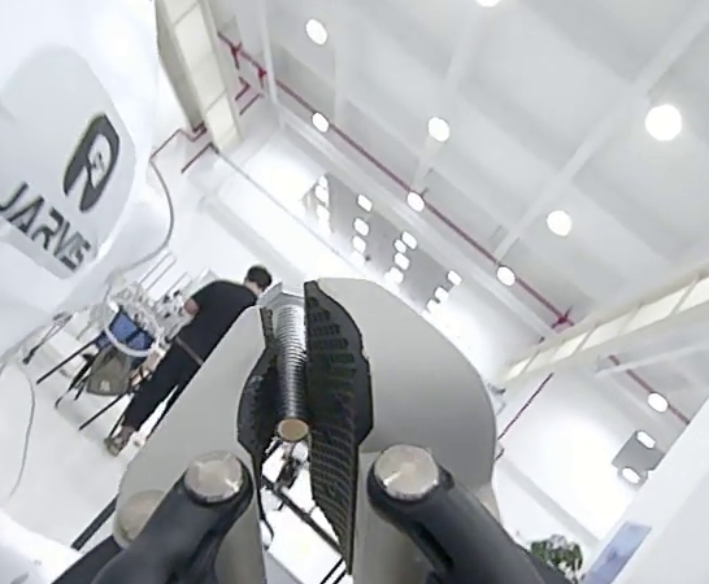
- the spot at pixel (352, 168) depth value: 7.87 m
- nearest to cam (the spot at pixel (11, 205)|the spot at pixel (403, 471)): the spot at pixel (403, 471)
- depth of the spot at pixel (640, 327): 5.82 m
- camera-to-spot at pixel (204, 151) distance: 7.82 m
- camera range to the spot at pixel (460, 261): 7.84 m
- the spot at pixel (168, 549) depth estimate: 0.08 m
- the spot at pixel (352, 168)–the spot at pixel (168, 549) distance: 7.95 m
